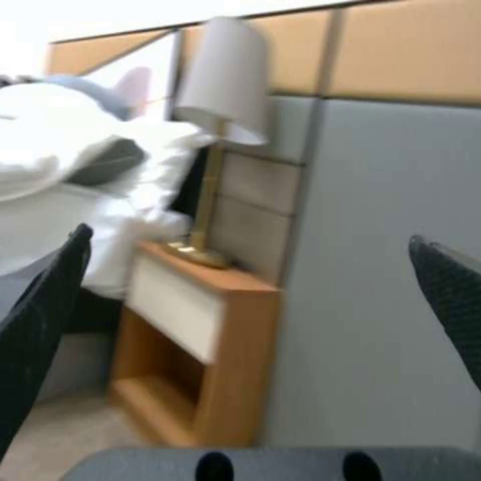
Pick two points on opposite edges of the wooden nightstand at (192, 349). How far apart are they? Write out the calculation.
Actual span ≈ 51.0 cm
Edge pixels: (117, 336), (271, 363)
Span in pixels = √((271 - 117)² + (363 - 336)²) = 156 px
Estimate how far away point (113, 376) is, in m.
1.087
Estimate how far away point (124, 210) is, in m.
1.017
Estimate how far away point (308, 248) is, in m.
1.005
